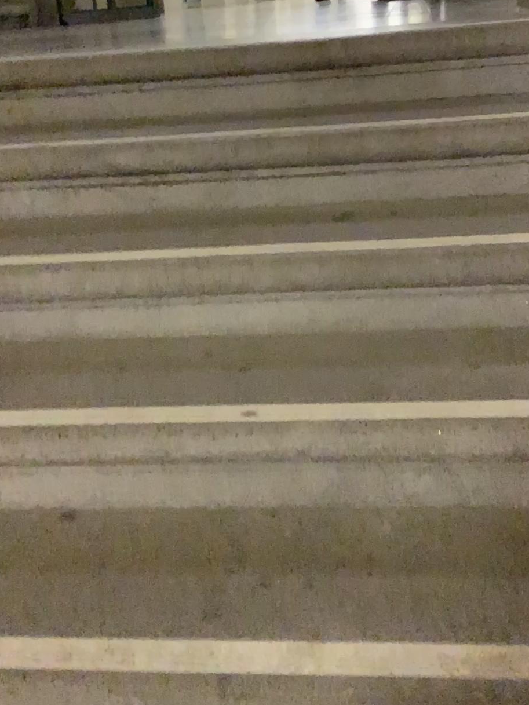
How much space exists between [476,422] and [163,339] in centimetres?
59

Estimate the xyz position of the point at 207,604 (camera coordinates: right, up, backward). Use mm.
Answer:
(-72, -316, -1196)

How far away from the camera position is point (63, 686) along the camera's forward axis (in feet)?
3.76

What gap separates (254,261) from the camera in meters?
1.58

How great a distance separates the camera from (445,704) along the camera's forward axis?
1.06 meters

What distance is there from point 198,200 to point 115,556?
2.56 feet

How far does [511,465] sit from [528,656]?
34 cm

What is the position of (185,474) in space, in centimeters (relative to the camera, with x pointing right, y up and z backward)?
(-12, -18, -141)

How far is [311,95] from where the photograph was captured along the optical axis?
2.01 metres

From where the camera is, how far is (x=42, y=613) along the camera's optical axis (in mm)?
1218

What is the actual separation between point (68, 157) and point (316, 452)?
0.95 meters

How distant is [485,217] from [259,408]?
2.14 feet

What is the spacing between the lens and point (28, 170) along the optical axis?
192 cm

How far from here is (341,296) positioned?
1.58m

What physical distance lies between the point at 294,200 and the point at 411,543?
783 mm

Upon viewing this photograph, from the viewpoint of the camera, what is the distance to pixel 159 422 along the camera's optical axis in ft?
4.45

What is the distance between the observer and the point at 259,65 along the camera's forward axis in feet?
6.86

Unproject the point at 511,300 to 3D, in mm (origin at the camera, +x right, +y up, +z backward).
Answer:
(416, 88, -1546)
